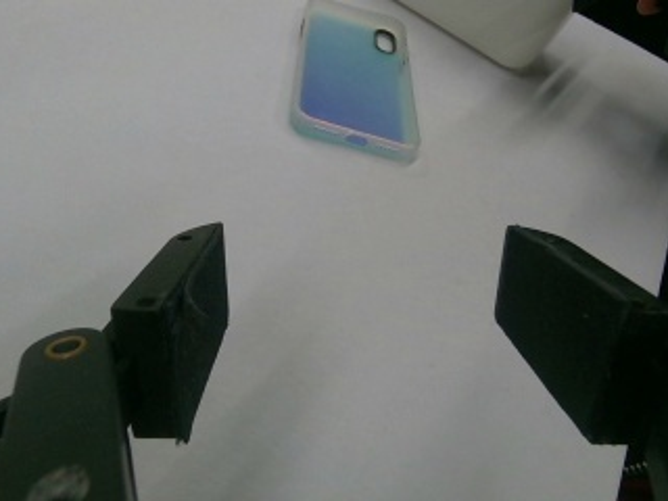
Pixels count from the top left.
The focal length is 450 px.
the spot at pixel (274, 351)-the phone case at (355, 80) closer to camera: The spot at pixel (274, 351)
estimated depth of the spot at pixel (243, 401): 15 cm
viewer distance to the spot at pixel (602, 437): 8 cm
